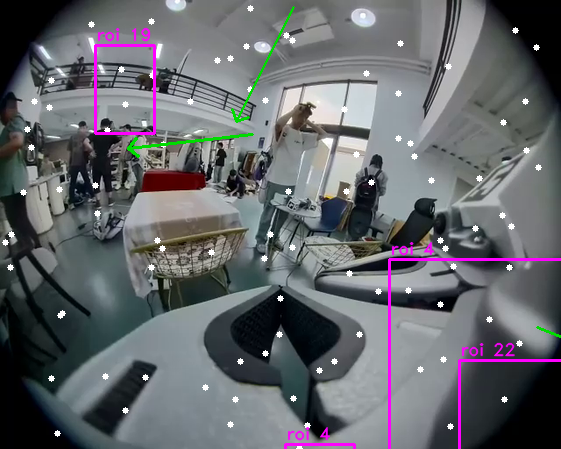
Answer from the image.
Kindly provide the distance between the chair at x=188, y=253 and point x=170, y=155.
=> Estimated: 1627 millimetres.
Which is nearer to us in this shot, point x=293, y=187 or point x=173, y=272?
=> Going with point x=173, y=272.
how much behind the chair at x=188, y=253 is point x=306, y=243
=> The gap is 364 millimetres.
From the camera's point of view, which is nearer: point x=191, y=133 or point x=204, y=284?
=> That would be point x=204, y=284.
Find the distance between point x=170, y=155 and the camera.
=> Approximately 1364 millimetres.
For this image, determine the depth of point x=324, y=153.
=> It's roughly 3334 millimetres from the lens.
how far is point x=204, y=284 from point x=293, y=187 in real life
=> approx 1268 millimetres
